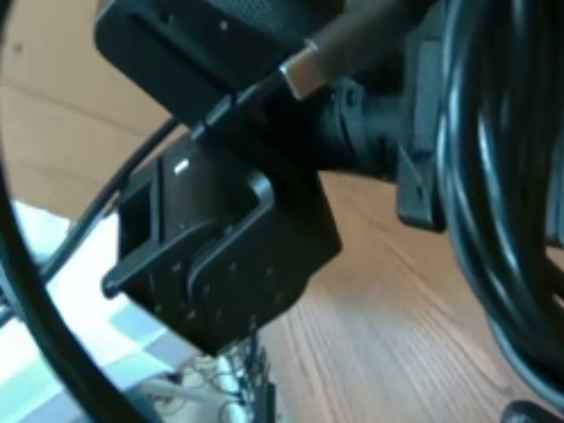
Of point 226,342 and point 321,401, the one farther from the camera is point 321,401.
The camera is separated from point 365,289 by 84.5 cm.
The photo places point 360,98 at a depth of 23.6 cm.
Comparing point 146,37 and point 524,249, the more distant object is point 146,37.
